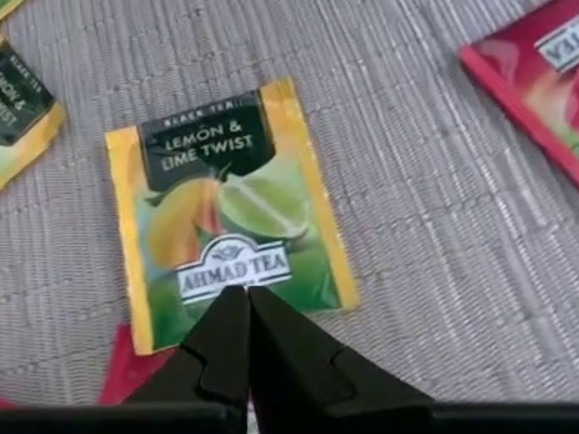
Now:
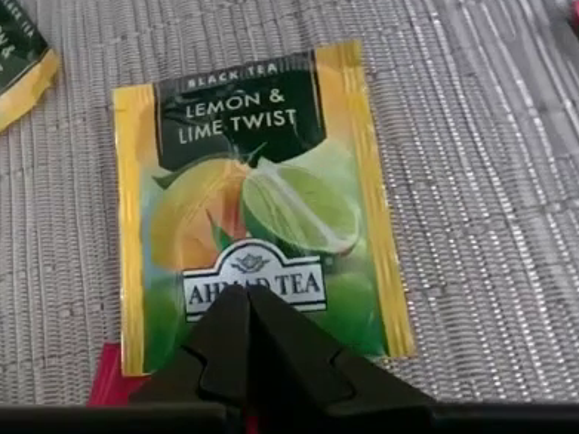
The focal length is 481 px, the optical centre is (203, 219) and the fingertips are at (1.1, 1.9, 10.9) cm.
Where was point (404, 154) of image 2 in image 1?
[343, 173]
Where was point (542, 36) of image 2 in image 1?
[442, 76]
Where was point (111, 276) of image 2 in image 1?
[120, 283]
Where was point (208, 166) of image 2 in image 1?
[188, 185]
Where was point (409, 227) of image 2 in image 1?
[350, 229]
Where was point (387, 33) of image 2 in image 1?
[326, 78]
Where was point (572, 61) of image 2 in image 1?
[464, 95]
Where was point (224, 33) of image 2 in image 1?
[198, 82]
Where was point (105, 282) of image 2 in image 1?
[115, 289]
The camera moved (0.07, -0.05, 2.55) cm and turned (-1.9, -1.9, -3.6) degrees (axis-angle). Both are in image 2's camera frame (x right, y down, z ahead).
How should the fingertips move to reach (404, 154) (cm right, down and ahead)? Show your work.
Same point in image 1: (343, 173)
Lens distortion: small
Corrected for the turn = (343, 173) rotated by (1.9, 1.9, 3.6) degrees = (364, 166)
Disparity in x = 364 - 404 = -40 px
Pixels from centre = 364 - 203 = 161 px
Depth = (focal length * move right - pixels from centre * move ahead) / disparity = (481 * 0.07 - 161 * 2.55) / (-40) = (33.67 - 410.55) / (-40) = -376.88 / (-40) = 9.4 cm
Right of the camera = (x - centre x) * depth / focal length = (404 - 203) * 9.4 / 481 = 3.9 cm
Down from the camera = (y - centre y) * depth / focal length = (154 - 219) * 9.4 / 481 = -1.3 cm
Offset = (right, down, depth) - fingertips = (3.9, -1.3, 9.4) - (1.1, 1.9, 10.9) = (2.8, -3.2, -1.5) cm
Between the fingers? no
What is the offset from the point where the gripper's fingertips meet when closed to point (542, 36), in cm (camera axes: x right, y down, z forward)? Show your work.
Same point in image 1: (442, 76)
Lens distortion: small
Corrected for the turn = (442, 76) rotated by (1.9, 1.9, 3.6) degrees = (474, 72)
Disparity in x = 474 - 542 = -68 px
Pixels from centre = 474 - 203 = 271 px
Depth = (focal length * move right - pixels from centre * move ahead) / disparity = (481 * 0.07 - 271 * 2.55) / (-68) = (33.67 - 691.05) / (-68) = -657.38 / (-68) = 9.7 cm
Right of the camera = (x - centre x) * depth / focal length = (542 - 203) * 9.7 / 481 = 6.8 cm
Down from the camera = (y - centre y) * depth / focal length = (36 - 219) * 9.7 / 481 = -3.7 cm
Offset = (right, down, depth) - fingertips = (6.8, -3.7, 9.7) - (1.1, 1.9, 10.9) = (5.7, -5.6, -1.2) cm
Between the fingers? no
